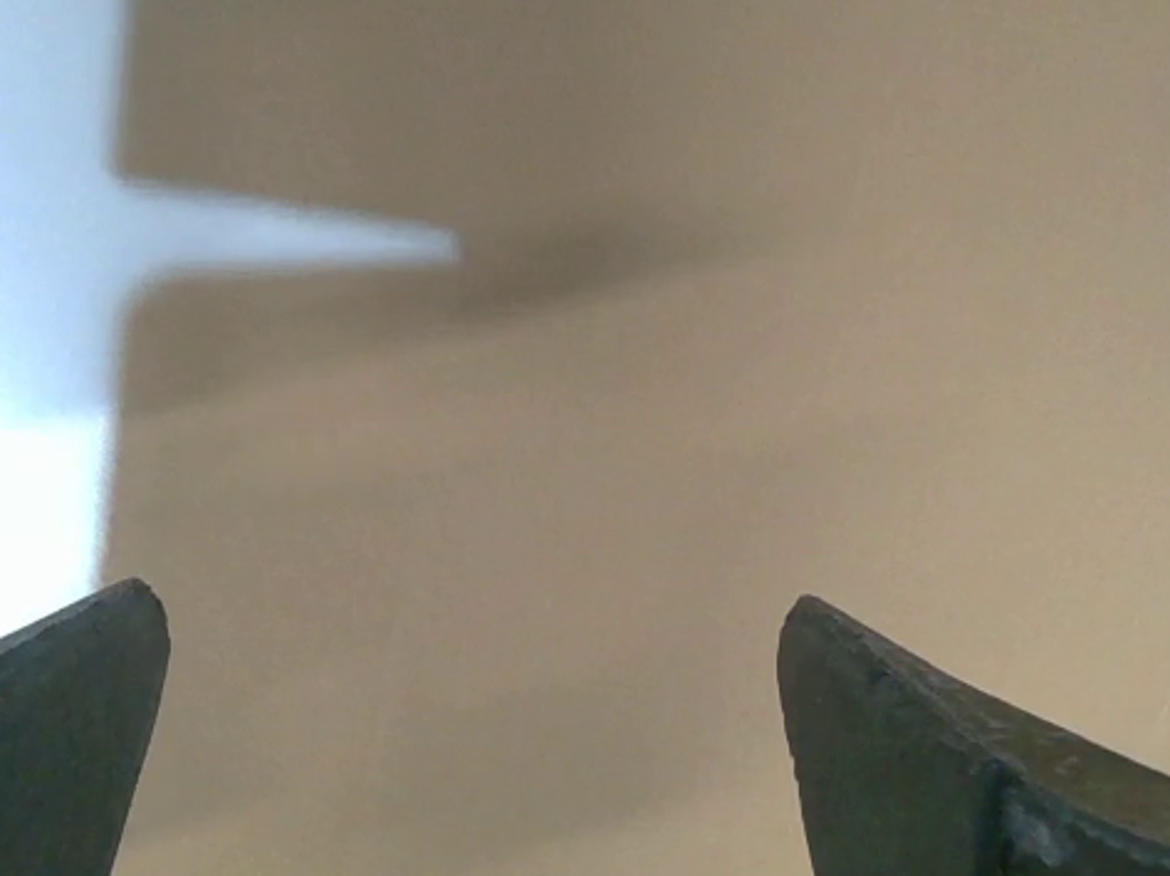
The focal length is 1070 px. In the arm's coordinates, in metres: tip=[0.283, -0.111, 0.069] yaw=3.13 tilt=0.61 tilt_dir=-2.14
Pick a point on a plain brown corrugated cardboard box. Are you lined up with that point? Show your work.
Plain brown corrugated cardboard box: pixel (918, 167)
Where the gripper would land, going straight down: (366, 450)
Error right in the picture ≈ 0.117 m
Error up in the picture ≈ 0.049 m
Picture right, in the arm's axes = (cos(yaw), sin(yaw)) = (cos(3.13), sin(3.13)) = (-1.000, 0.012)
Picture up, in the arm's axes = (-sin(yaw), cos(yaw)) = (-0.012, -1.000)
Move = error right × picture right + error up × picture up = 0.117 × (-1.000, 0.012) + 0.049 × (-0.012, -1.000) = (-0.118, -0.048) m
Target = tip + move = (0.283, -0.111) + (-0.118, -0.048) = (0.165, -0.159) m
Distance to move = √((-0.118)² + (-0.048)²) = 0.127 m
Lined up (within 0.02 m)? 0.127 ≥ 0.02, so no
